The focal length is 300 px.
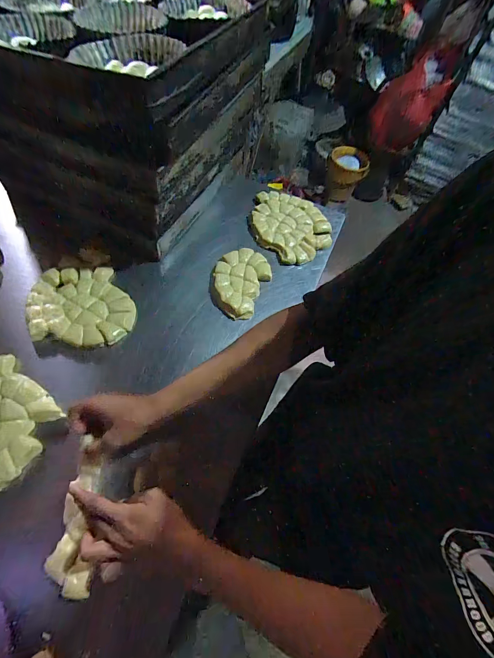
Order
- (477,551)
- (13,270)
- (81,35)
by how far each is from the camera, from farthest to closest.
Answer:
(13,270)
(81,35)
(477,551)

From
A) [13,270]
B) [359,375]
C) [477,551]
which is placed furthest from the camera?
[13,270]

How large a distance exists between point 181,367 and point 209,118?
464 mm

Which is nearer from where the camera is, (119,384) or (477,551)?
(477,551)

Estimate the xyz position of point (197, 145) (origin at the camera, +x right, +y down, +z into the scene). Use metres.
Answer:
(-0.094, -0.342, 0.577)

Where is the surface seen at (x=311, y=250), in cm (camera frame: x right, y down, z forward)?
(15.5, -18.8, 75.0)

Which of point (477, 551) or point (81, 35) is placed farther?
point (81, 35)

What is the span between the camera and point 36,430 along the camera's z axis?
0.466 metres

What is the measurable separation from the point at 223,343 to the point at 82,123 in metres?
0.443

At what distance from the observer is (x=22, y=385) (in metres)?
0.486

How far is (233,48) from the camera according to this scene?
1.798 ft

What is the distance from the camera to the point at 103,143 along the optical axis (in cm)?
53.4

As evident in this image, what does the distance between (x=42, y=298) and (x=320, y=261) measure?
608 mm

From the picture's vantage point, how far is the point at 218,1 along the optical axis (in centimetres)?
70.3

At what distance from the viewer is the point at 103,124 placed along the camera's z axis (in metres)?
0.492

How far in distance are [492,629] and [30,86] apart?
0.803 m

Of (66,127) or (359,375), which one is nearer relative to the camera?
(359,375)

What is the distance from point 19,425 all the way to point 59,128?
19.94 inches

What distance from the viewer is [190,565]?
335 millimetres

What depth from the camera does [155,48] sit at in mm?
551

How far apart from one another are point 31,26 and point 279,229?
597 mm

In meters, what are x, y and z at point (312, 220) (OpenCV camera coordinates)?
(0.166, -0.275, 0.802)

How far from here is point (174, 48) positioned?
53.4cm
